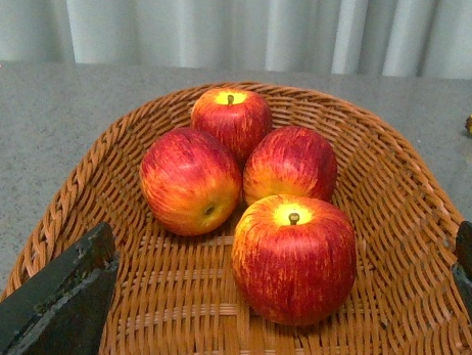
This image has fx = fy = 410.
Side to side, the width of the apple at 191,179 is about 7.3 centimeters.
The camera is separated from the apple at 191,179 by 26.2 centimeters.
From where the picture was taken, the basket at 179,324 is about 23.2 centimeters away.
